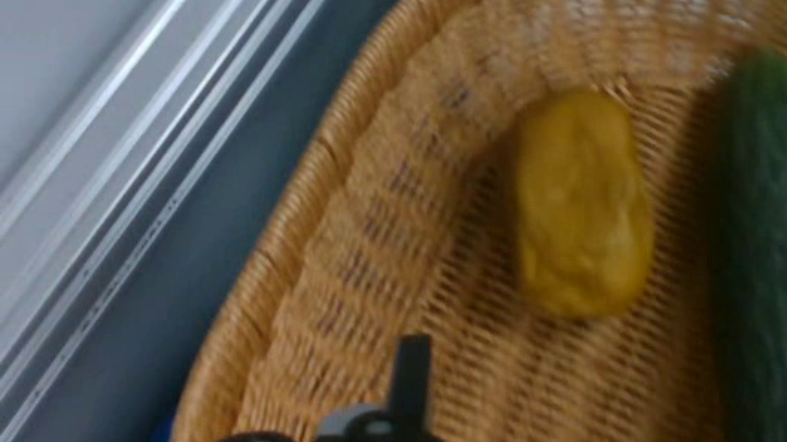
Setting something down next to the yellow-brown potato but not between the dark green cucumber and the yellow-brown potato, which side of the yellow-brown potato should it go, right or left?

Left

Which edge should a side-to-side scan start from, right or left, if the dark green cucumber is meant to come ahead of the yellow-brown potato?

Right

